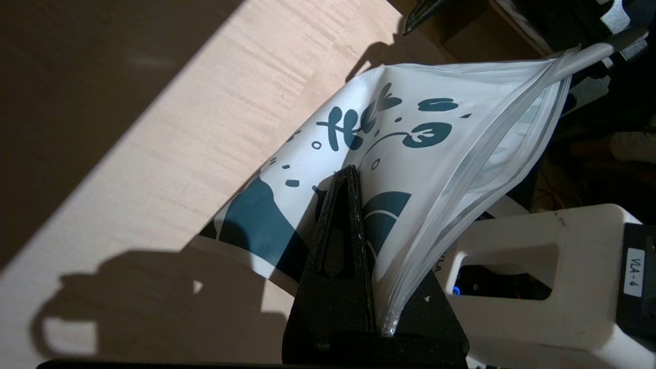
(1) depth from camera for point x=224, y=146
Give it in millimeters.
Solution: 236 mm
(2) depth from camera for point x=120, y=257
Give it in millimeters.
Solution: 196 mm
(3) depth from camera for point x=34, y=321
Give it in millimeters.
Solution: 175 mm
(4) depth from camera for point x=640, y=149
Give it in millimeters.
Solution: 1144 mm
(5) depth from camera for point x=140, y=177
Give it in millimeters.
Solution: 209 mm
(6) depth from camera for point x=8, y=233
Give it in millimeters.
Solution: 177 mm
